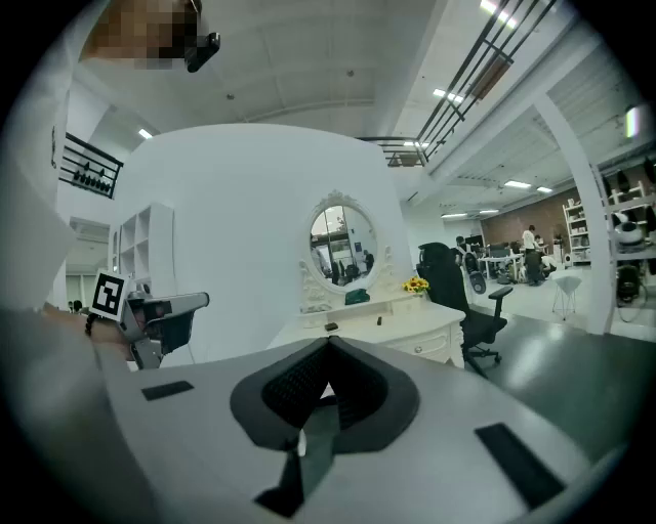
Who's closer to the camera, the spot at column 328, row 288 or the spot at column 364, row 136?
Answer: spot at column 328, row 288
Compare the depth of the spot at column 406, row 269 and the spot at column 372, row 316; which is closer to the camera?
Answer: spot at column 372, row 316
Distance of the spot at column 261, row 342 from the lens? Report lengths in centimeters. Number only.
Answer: 92.6
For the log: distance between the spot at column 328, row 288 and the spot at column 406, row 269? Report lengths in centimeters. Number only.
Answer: 57.8
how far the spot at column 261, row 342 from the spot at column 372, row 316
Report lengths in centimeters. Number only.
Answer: 74.5
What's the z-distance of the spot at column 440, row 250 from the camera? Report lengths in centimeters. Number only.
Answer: 92.5
